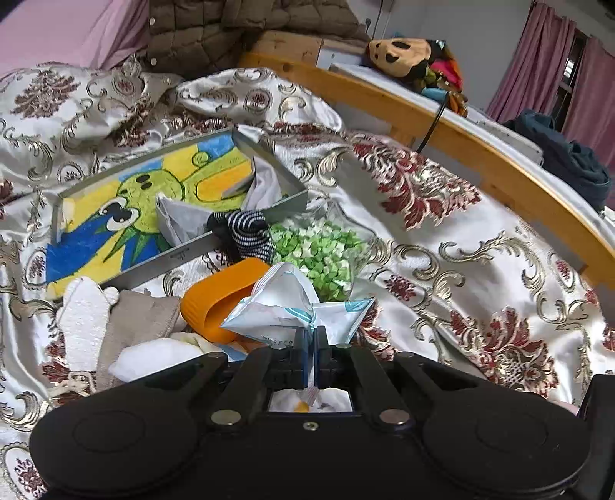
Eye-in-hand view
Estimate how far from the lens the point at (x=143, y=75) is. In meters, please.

From where the picture was taken, the point at (x=143, y=75) is about 0.509 m away.

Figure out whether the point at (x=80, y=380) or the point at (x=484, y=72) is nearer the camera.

Between the point at (x=484, y=72) and the point at (x=80, y=380), the one that comes first in depth is the point at (x=80, y=380).

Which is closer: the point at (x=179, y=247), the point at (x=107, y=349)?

Between the point at (x=179, y=247) and the point at (x=107, y=349), the one more in the foreground is the point at (x=107, y=349).

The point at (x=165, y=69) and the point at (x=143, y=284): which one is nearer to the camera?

Measured from the camera, the closer of the point at (x=165, y=69) and the point at (x=143, y=284) is the point at (x=143, y=284).

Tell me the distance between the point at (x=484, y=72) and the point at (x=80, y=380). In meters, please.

The 3D distance between the point at (x=484, y=72) and the point at (x=80, y=380) comes to 3.163 m.

